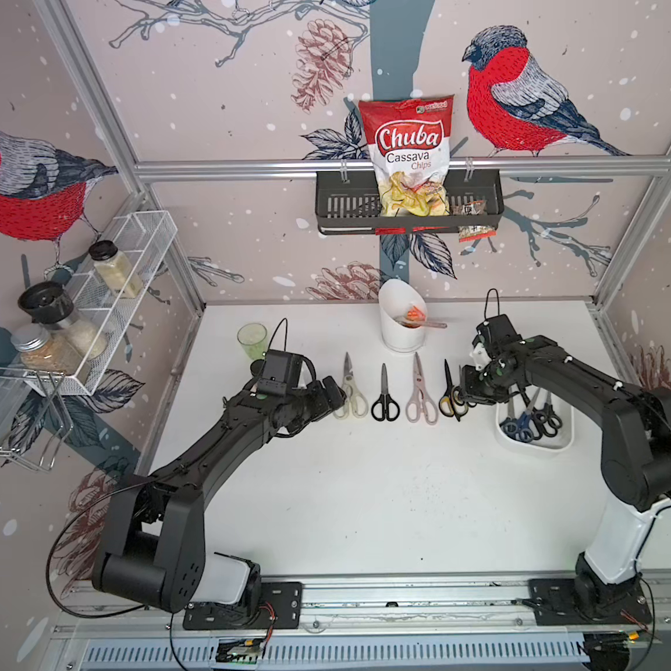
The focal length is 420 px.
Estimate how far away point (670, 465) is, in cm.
50.8
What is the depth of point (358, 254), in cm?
117.6
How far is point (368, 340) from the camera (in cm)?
113.9
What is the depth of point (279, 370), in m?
0.70
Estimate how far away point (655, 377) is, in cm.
104.8
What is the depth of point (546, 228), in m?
1.14
